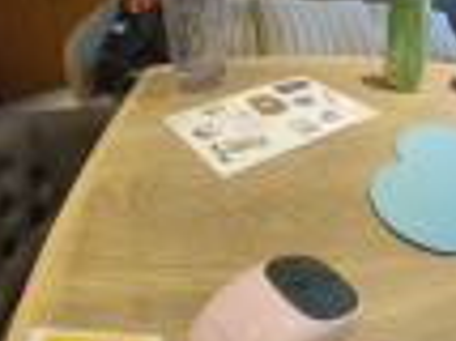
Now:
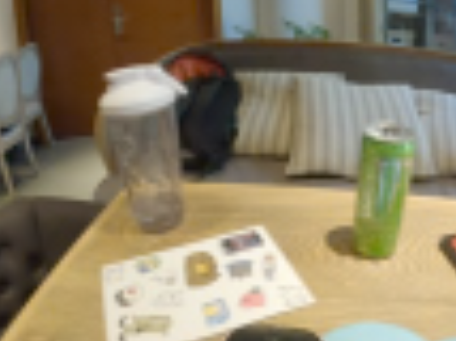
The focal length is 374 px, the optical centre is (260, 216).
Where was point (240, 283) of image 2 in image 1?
[311, 109]
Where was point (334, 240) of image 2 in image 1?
[369, 82]
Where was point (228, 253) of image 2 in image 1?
[285, 93]
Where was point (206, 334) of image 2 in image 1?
[306, 140]
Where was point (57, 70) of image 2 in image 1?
out of view
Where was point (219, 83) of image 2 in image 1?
hidden
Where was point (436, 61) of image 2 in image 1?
out of view
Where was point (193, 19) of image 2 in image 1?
out of view
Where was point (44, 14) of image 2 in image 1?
out of view
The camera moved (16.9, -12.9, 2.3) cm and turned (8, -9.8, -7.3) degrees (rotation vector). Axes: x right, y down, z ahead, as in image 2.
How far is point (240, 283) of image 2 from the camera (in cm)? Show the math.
In image 1: (311, 109)
Lens distortion: small
Corrected for the turn = (311, 109) rotated by (-8, 9.8, 7.3) degrees = (386, 172)
Shift in x = 386 - 240 = 146 px
Pixels from centre = 386 - 260 = 126 px
Depth = (focal length * move right - pixels from centre * move ahead) / shift = (374 * 16.9 - 126 * 2.3) / 146 = (6320.6 - 289.8) / 146 = 6030.8 / 146 = 41.3 cm
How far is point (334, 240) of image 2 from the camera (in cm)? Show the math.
In image 1: (369, 82)
Lens distortion: too large to triangulate
Depth by eye: about 46.4 cm
